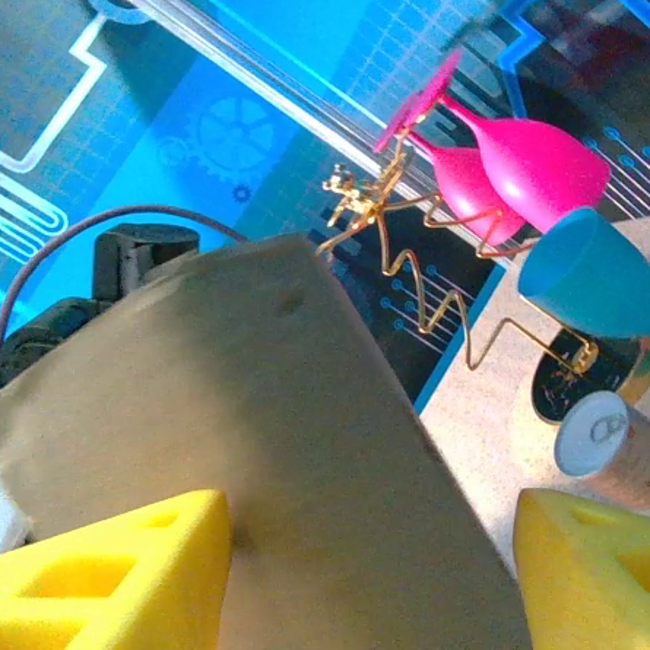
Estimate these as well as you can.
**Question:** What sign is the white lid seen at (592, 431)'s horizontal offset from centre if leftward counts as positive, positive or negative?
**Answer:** negative

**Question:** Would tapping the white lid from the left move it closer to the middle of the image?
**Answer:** no

